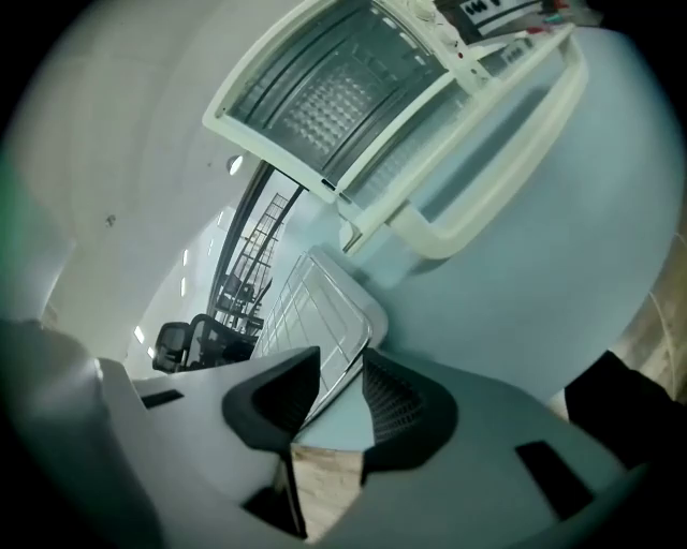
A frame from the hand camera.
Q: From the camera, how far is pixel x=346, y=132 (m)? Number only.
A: 0.363
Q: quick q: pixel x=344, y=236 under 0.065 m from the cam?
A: no
